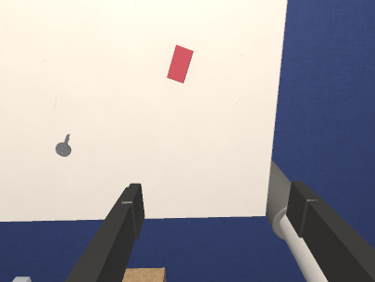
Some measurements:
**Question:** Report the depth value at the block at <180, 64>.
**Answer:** Around 37.1 centimeters

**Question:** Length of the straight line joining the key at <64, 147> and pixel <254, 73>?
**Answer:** Around 35.9 centimeters

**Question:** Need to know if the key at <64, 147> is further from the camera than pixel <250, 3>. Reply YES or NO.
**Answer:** YES

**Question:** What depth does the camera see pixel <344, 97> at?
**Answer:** Around 107.0 centimeters

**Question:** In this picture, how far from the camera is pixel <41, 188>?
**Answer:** Around 46.2 centimeters

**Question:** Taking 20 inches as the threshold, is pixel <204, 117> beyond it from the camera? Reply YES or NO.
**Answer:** NO

